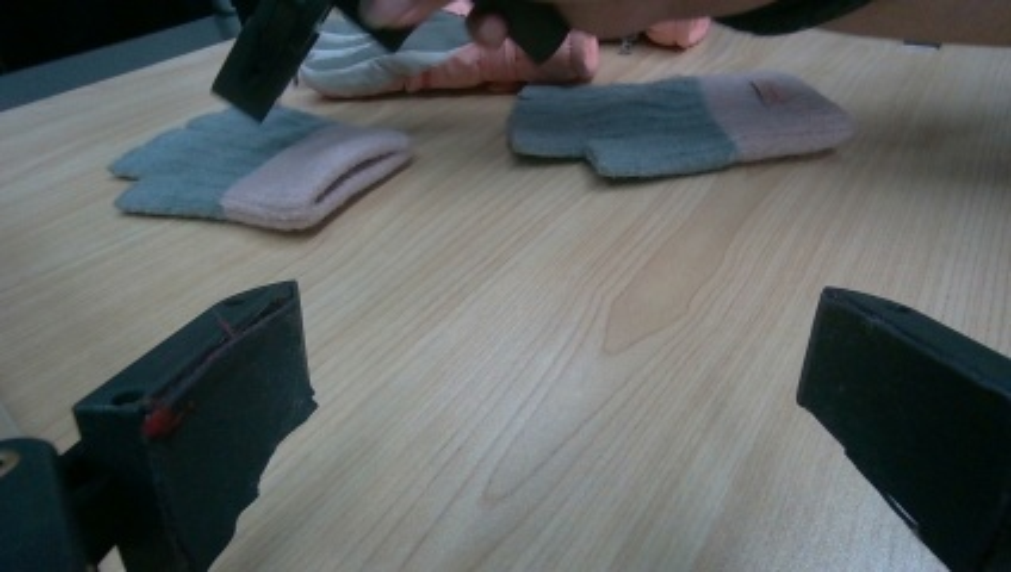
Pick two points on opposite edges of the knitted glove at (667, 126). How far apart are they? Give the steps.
True size ≈ 15.7 cm
Endpoints: (508, 136), (846, 115)
Apparent size = √((846 − 508)² + (136 − 115)²) = 339 px
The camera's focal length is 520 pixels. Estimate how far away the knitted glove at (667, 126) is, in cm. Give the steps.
Depth = focal length × true size ÷ apparent size = 520 × 15.7 ÷ 339 = 24.1 cm
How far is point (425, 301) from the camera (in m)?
0.19
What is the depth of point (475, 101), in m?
0.32
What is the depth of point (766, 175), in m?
0.23
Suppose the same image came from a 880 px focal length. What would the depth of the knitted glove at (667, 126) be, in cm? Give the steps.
Depth = focal length × true size ÷ apparent size = 880 × 15.7 ÷ 339 = 40.8 cm
